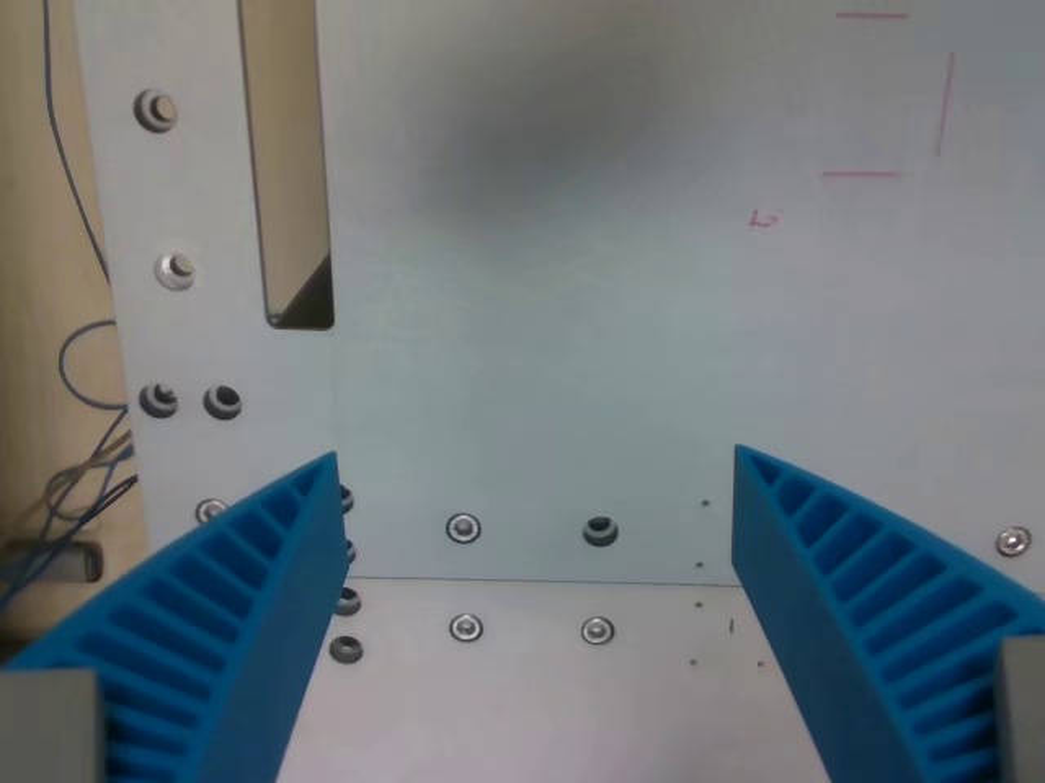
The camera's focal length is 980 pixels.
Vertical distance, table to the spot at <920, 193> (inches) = 0.0
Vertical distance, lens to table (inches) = 16.7
